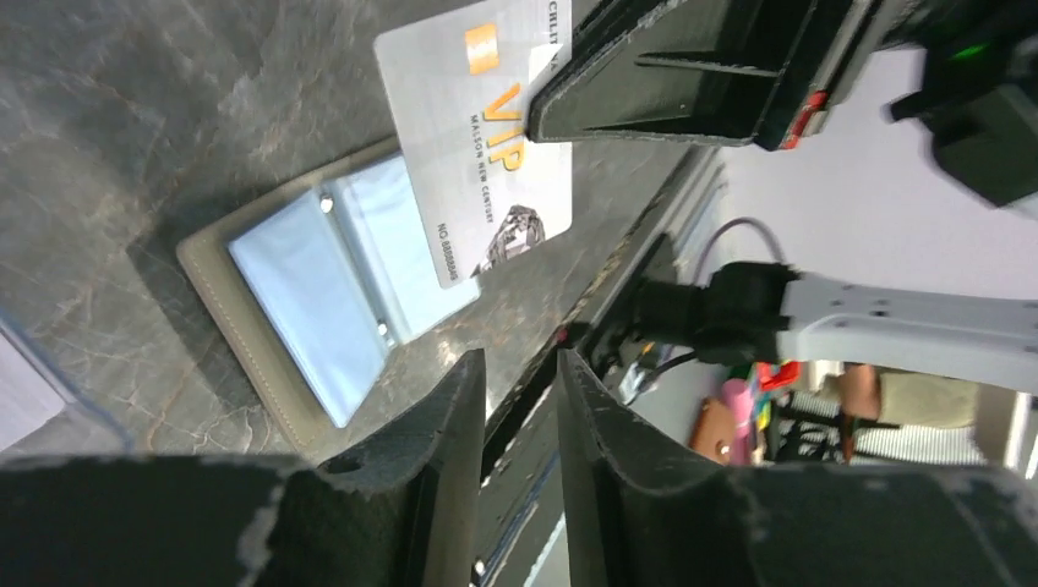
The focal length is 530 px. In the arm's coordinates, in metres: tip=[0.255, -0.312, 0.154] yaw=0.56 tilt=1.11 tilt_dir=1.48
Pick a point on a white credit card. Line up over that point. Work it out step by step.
White credit card: pixel (463, 60)
Spot straight below the gripper: (303, 324)
Offset right in the image ≈ -0.018 m, ignoring height (the point only appears right of the landing spot because of the viewpoint)
Offset up in the image ≈ 0.079 m
Image right, in the arm's axes = (cos(yaw), sin(yaw)) = (cos(0.56), sin(0.56)) = (0.847, 0.531)
Image up, in the arm's axes = (-sin(yaw), cos(yaw)) = (-0.531, 0.847)
Move = offset right * image right + offset up * image up = -0.018 * (0.847, 0.531) + 0.079 * (-0.531, 0.847) = (-0.057, 0.057) m
Goal = tip + move = (0.255, -0.312) + (-0.057, 0.057) = (0.198, -0.255) m
Length of the move = sqrt((-0.057)^2 + 0.057^2) = 0.081 m
Lined up before the move (within 0.02 m)? 0.081 >= 0.02, so no
